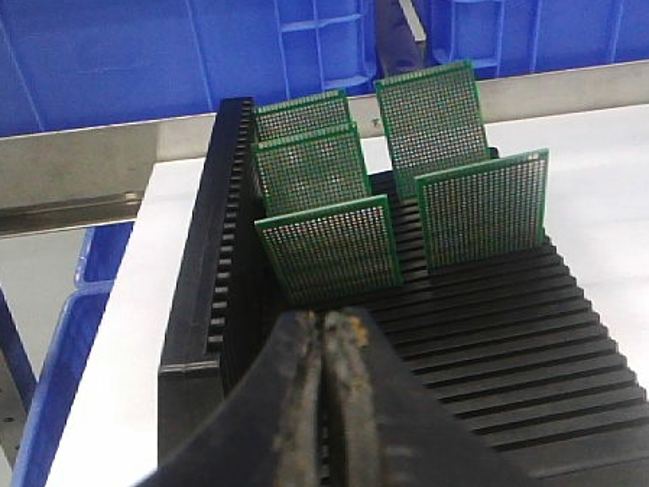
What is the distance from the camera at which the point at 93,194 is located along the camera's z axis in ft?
1.986

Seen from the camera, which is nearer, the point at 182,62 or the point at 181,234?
the point at 181,234

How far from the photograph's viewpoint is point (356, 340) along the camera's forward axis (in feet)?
0.328

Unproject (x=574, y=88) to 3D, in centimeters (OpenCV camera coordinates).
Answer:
(20.4, -12.6, 57.6)

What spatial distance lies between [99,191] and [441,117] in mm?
319

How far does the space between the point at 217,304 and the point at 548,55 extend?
41.7 centimetres

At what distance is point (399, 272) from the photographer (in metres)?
0.357

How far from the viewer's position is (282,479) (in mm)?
70

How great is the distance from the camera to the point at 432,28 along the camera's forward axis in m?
0.583

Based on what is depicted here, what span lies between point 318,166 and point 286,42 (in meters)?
0.195

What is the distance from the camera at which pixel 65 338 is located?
935mm

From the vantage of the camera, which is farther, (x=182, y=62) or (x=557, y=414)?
(x=182, y=62)

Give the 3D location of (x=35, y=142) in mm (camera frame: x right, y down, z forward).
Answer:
(-234, -82, 572)

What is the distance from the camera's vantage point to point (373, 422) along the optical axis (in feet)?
0.255

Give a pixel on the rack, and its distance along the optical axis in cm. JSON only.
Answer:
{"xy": [521, 346], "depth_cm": 31.4}

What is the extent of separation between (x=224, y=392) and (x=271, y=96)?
1.226ft

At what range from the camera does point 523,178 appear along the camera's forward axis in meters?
0.329

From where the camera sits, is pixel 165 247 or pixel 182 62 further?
pixel 182 62
